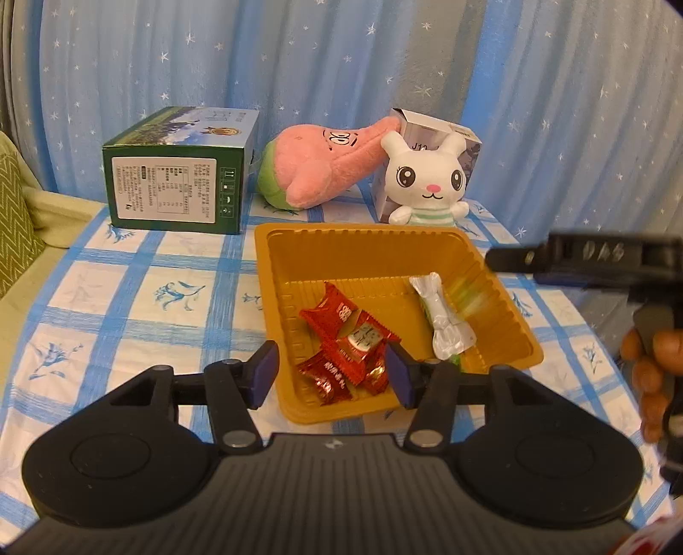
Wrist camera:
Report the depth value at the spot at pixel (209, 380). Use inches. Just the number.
3.4
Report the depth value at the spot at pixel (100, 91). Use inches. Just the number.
24.5
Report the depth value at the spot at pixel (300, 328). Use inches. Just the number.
12.6
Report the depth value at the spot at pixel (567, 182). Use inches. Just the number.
24.8
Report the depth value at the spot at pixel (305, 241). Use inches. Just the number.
13.5
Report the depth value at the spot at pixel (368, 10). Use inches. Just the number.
20.3
